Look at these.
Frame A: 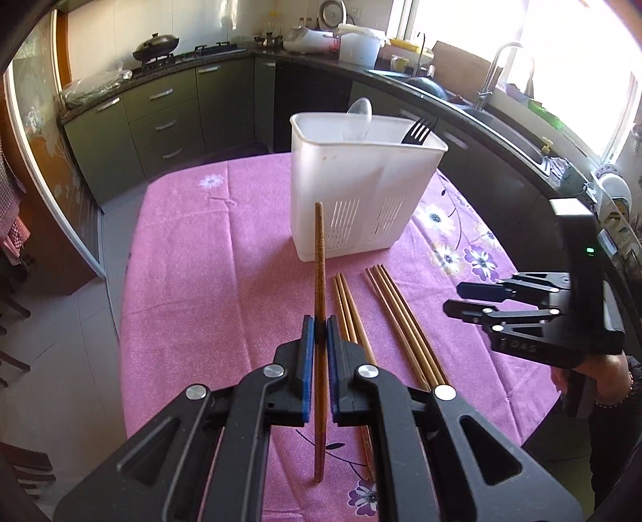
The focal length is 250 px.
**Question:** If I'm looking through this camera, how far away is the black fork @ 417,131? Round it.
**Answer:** 22 centimeters

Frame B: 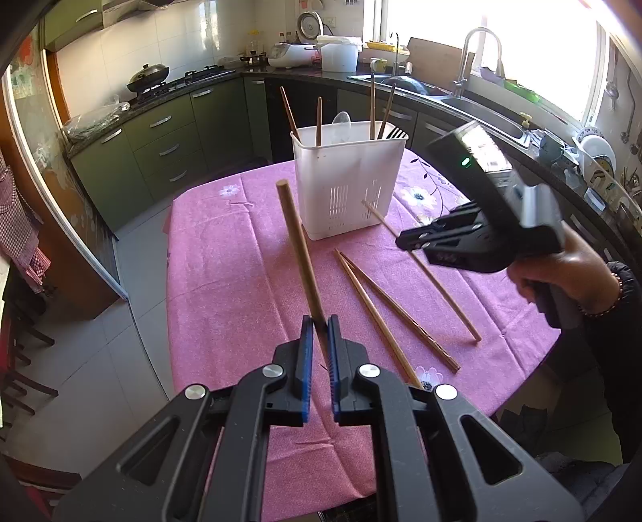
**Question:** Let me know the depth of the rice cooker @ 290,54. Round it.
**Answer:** 105 centimeters

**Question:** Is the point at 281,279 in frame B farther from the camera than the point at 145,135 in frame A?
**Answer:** no

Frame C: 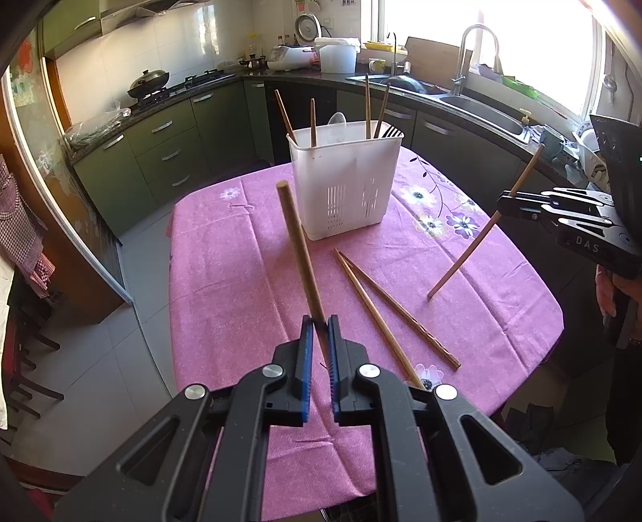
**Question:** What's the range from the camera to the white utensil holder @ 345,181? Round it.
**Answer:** 30 centimeters

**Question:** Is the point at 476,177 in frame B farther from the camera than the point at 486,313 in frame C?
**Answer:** no

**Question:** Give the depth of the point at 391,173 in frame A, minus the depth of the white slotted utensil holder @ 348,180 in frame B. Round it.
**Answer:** -9 centimeters

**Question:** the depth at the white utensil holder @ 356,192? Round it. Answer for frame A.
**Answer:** 22 centimeters

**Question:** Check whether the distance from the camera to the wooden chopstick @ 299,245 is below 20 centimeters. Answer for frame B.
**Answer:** yes

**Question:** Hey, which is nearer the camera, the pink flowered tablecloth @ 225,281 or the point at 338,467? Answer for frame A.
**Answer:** the point at 338,467

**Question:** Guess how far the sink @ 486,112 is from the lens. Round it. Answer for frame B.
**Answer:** 78 centimeters

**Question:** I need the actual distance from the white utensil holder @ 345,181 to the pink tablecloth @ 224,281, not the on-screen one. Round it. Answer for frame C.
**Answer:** 22 centimeters

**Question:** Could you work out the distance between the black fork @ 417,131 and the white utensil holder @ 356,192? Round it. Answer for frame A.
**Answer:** 11 centimeters

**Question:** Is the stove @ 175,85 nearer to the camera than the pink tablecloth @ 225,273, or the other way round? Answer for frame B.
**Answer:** the pink tablecloth

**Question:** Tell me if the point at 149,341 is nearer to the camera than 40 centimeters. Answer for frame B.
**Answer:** no

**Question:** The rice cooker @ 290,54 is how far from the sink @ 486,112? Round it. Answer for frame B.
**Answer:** 110 centimeters

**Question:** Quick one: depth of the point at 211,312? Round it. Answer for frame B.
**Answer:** 30 centimeters

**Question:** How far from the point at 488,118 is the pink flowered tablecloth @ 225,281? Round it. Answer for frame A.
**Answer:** 119 centimeters

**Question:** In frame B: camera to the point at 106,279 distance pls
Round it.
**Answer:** 91 centimeters

